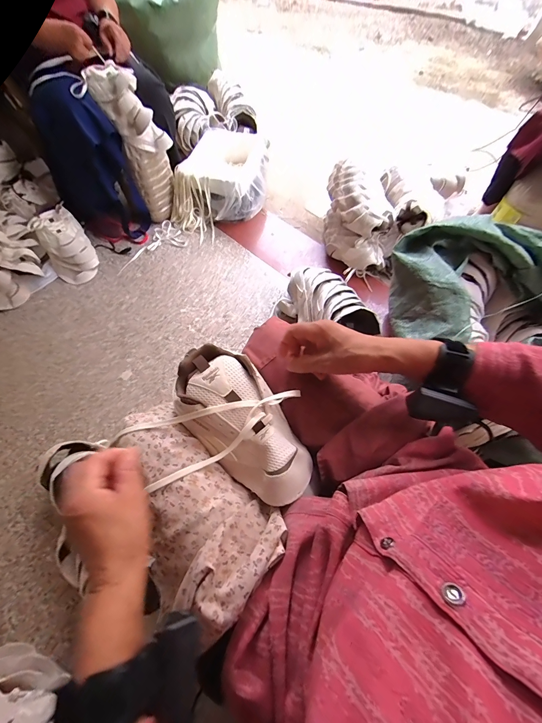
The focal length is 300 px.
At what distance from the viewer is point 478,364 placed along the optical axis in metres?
0.322

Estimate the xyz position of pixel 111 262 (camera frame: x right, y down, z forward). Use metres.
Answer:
(-0.621, -0.387, 1.175)

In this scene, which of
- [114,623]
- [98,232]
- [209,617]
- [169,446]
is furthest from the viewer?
[98,232]

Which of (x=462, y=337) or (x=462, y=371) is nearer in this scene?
(x=462, y=371)

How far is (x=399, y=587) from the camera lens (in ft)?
0.655

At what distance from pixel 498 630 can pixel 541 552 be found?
5.3 cm

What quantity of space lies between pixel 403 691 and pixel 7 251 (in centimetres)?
146.4

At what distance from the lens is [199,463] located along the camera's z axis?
1.215ft

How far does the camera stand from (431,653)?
0.566ft

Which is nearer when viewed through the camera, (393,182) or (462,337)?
(462,337)

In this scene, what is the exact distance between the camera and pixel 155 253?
3.870 ft

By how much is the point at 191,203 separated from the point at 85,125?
0.388m

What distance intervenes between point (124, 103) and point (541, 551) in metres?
1.326

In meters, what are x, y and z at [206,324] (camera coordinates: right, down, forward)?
(-0.215, -0.126, 1.010)

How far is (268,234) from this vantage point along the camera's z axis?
1214 millimetres

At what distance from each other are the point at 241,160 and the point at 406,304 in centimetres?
112.3

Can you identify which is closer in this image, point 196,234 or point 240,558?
point 240,558

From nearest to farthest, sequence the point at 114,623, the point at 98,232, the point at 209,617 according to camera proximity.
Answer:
the point at 114,623 < the point at 209,617 < the point at 98,232

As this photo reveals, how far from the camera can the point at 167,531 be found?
0.340 m

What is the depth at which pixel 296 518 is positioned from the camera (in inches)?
13.22

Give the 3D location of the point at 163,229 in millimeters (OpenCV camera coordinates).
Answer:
(-445, -545, 1241)

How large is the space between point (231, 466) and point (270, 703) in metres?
0.217

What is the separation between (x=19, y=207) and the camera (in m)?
1.149
